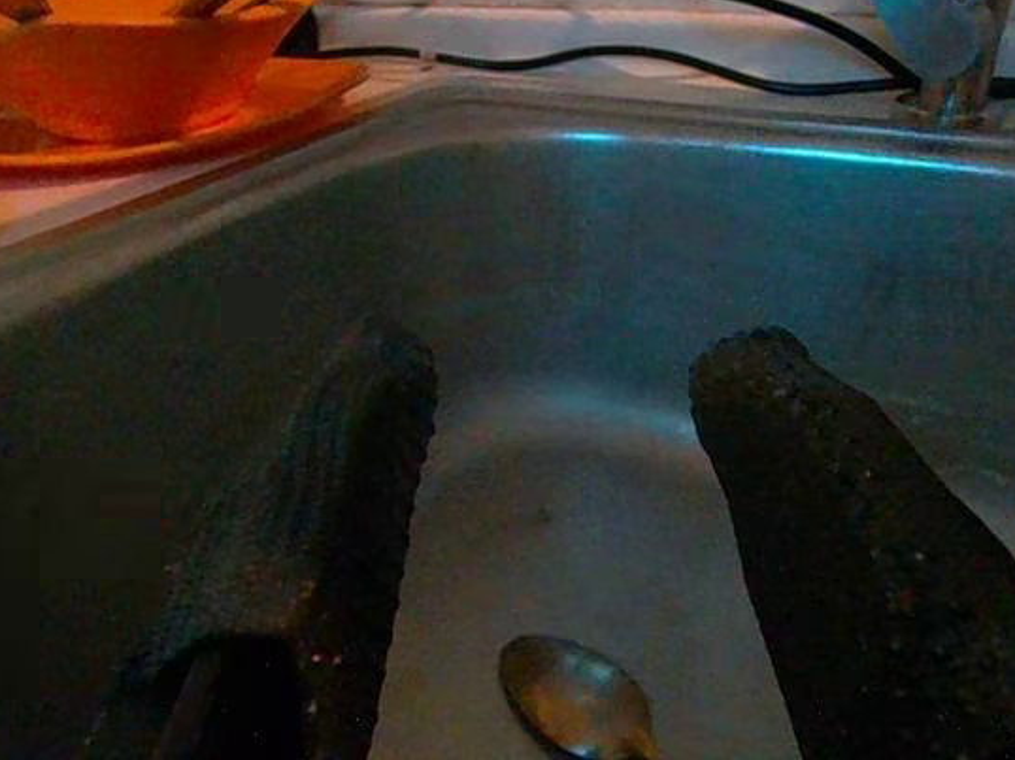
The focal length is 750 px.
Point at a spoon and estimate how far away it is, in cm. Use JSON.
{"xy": [574, 700], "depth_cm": 29.6}
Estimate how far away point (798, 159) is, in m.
0.326
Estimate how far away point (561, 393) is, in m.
0.402
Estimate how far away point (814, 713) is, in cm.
7.3
